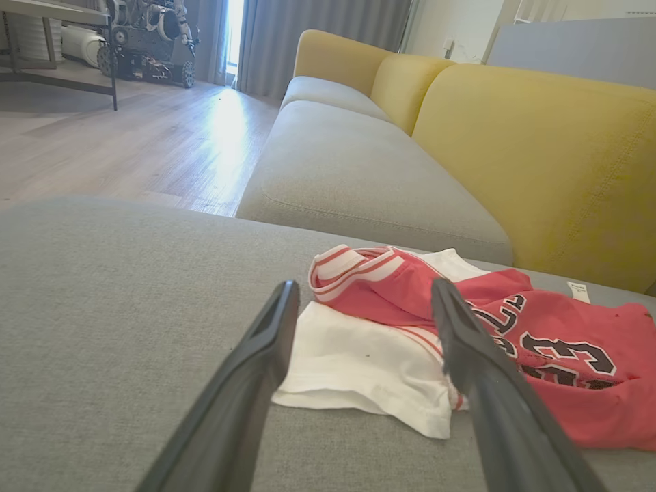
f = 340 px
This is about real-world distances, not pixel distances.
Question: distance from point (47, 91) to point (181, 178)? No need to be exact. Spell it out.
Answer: one hundred thirty centimetres

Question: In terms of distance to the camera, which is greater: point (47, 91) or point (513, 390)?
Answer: point (47, 91)

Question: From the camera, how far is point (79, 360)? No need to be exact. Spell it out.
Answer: twenty-one centimetres

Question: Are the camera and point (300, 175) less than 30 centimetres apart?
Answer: no

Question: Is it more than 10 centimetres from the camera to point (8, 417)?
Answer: yes

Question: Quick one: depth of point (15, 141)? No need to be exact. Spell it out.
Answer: one hundred thirty-three centimetres

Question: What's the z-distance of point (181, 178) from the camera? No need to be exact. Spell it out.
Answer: one hundred thirty-seven centimetres

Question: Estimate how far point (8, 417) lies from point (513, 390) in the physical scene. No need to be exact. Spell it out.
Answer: twenty-four centimetres

